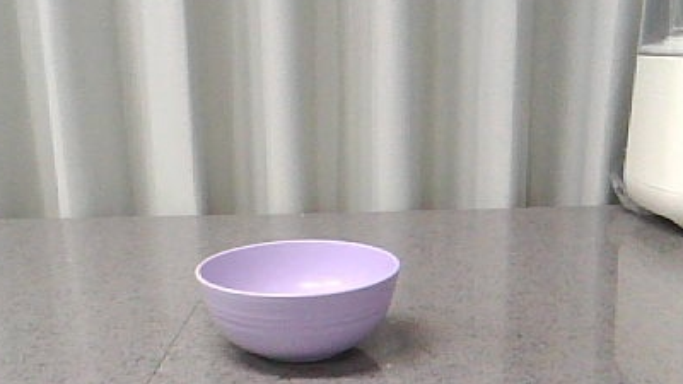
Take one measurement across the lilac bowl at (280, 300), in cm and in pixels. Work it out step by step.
Physical size ≈ 11.4 cm
Edges: (205, 300), (390, 300)
Size in pixels = 390 - 205 = 185 px
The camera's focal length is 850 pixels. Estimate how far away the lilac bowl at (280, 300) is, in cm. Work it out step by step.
Distance = focal length * physical size / size in pixels = 850 * 11.4 / 185 = 52.4 cm
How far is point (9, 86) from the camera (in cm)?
102.6
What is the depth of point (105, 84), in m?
1.01
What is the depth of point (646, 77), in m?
0.82
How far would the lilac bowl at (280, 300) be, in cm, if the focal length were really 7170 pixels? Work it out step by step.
Distance = focal length * physical size / size in pixels = 7170 * 11.4 / 185 = 441.8 cm
